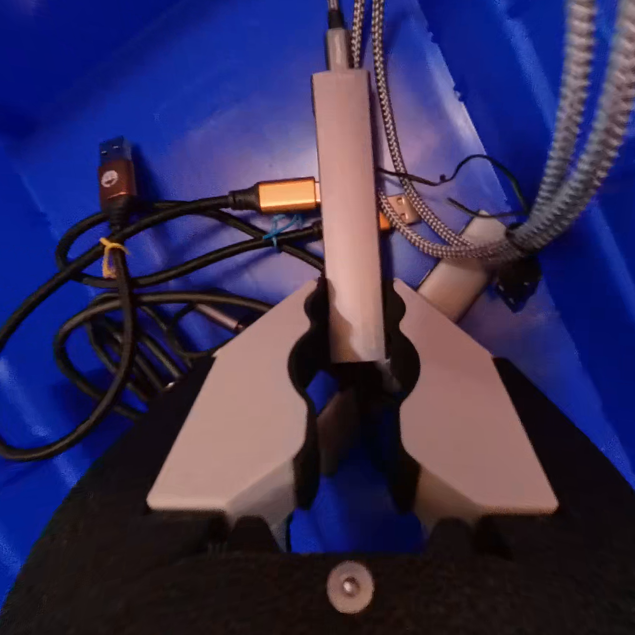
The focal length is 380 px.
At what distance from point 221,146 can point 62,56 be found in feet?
0.216

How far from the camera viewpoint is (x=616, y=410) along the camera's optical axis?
13.6 centimetres

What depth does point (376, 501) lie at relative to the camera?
0.178m

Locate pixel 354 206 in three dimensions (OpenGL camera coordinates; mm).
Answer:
(15, 40, -138)

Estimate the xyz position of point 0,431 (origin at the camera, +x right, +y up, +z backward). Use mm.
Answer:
(-106, -39, -142)

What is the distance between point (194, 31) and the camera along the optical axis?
0.162m

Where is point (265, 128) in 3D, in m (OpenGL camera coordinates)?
(-0.020, 0.078, -0.162)

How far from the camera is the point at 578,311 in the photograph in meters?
0.130

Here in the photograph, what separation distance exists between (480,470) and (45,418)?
158mm

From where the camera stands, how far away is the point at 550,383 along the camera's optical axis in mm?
151

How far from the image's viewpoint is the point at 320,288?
0.127 metres

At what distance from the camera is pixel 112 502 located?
67 millimetres

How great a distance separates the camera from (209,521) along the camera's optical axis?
0.207 feet

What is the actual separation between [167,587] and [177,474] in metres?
0.021

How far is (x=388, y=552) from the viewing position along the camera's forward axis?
18.6cm

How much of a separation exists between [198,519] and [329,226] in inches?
4.08
